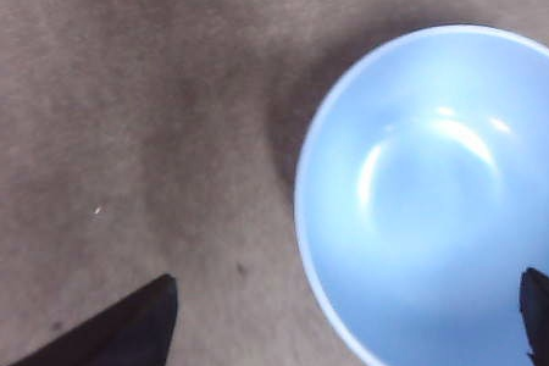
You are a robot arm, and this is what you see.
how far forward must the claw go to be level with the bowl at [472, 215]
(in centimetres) 12.0 cm
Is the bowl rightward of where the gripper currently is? yes
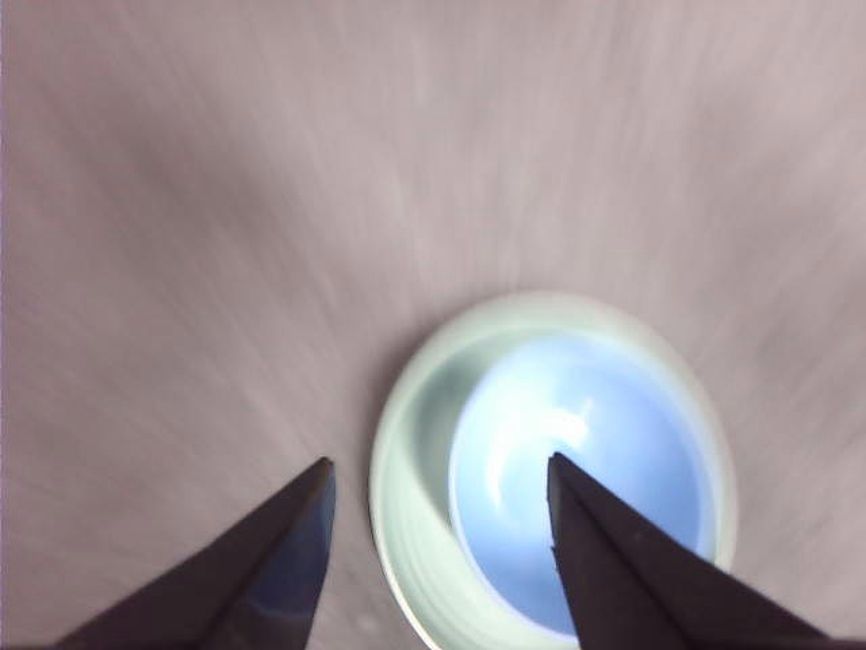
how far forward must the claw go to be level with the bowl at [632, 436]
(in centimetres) 20.8 cm
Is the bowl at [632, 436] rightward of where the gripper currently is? yes
